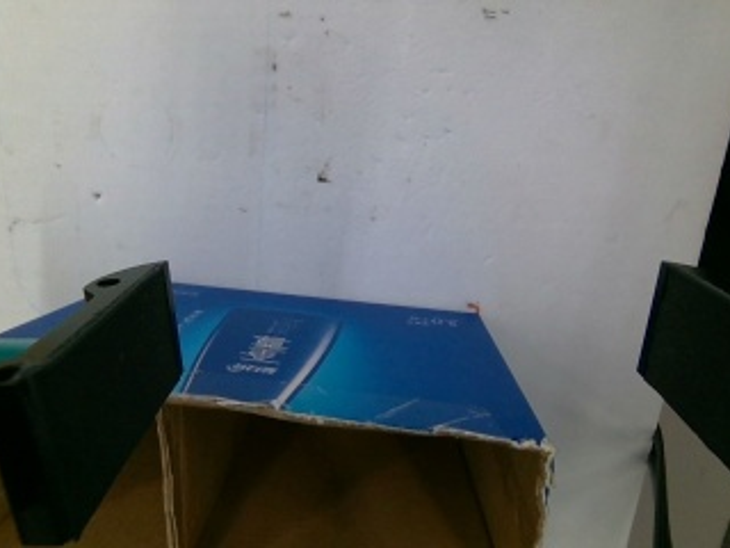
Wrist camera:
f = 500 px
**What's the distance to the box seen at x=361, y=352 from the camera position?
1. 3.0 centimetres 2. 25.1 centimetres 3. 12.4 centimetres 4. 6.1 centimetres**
2.

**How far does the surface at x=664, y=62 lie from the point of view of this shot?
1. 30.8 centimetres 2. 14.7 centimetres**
1.

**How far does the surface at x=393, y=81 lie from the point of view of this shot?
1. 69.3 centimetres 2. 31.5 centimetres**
2.

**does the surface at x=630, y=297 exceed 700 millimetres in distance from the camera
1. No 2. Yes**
1.

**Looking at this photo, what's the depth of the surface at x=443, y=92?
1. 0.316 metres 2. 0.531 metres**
1.

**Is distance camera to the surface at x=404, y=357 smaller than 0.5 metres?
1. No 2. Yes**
2.

